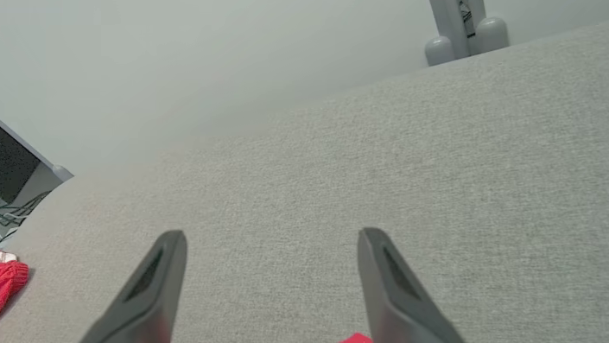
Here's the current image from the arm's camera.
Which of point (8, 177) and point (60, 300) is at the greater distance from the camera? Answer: point (8, 177)
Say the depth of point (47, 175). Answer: approximately 1819 mm
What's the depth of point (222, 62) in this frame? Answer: approximately 748 mm
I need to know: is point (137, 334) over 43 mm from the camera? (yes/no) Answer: yes
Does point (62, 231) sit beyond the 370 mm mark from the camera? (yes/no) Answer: yes
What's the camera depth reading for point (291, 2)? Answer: approximately 650 mm
